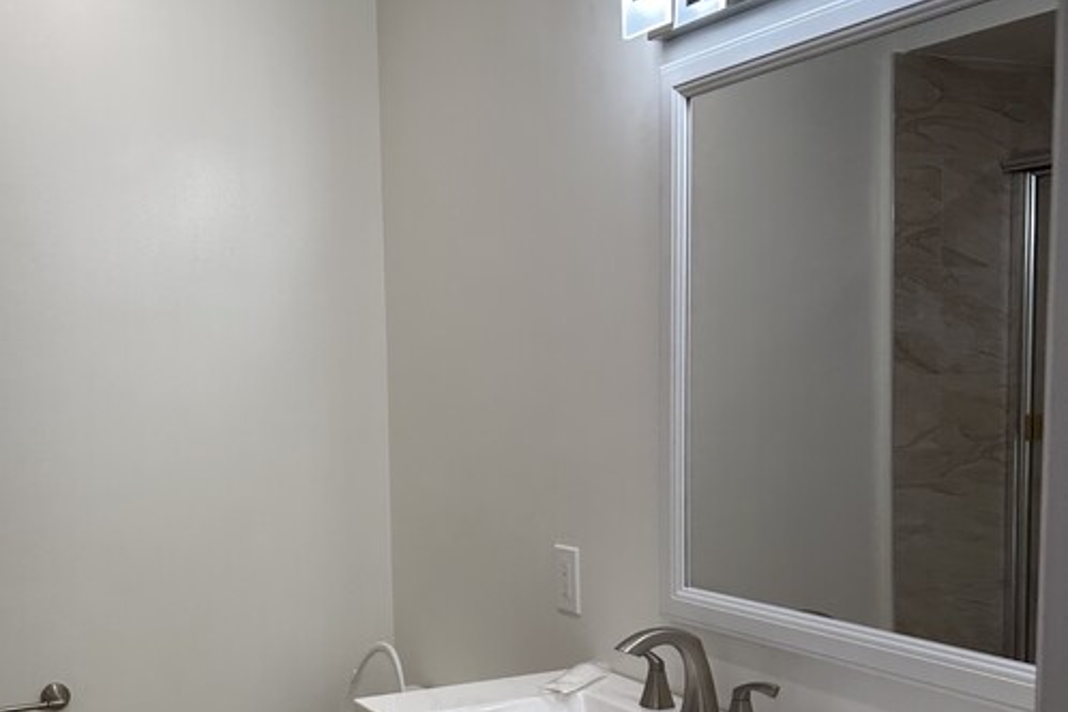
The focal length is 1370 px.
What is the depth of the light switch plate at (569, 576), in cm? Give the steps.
Edges: (565, 544), (570, 616)
Physical size ≈ 13.0 cm
Size in the image = √((570 - 565)² + (616 - 544)²) = 72 px
Distance = focal length · physical size / size in the image = 1370 · 13.0 / 72 = 247.4 cm
